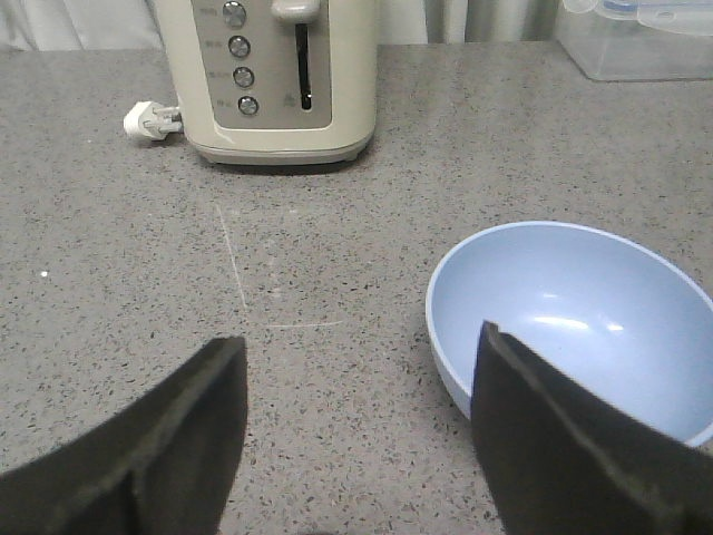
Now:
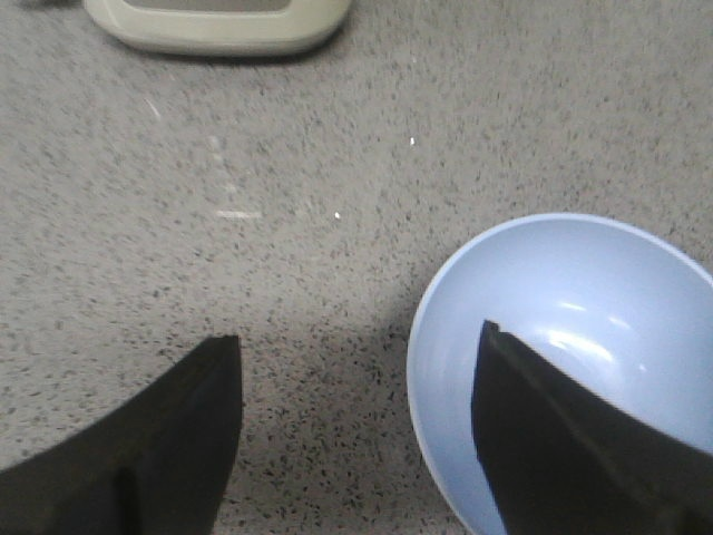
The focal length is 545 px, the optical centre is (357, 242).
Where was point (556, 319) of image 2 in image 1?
[551, 321]
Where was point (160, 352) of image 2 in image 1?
hidden
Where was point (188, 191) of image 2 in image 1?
[254, 249]
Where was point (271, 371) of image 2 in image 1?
[319, 365]
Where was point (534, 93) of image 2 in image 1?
[517, 184]
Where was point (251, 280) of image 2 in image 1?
[302, 304]
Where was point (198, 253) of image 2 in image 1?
[261, 287]
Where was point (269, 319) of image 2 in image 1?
[316, 330]
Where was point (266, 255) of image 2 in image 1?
[314, 288]
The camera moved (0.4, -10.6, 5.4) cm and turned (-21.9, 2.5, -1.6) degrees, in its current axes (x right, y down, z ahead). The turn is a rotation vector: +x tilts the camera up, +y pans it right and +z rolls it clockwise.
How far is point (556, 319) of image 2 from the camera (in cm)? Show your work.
Match in image 1: (551, 321)
Lens distortion: small
Without the rotation = (551, 321) rotated by (21.9, -2.5, 1.6) degrees = (528, 115)
Shift in y = 115 - 319 = -204 px
Pixels from centre = 115 - 242 = -127 px
Depth = (focal length * move down - pixels from centre * move ahead) / shift = (545 * (-10.6) - (-127) * 5.4) / (-204) = (-5777 - (-685.8)) / (-204) = -5091.2 / (-204) = 25.0 cm
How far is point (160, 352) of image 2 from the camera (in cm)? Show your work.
Match in image 1: hidden, so can't triangulate
Depth ~ 24.3 cm
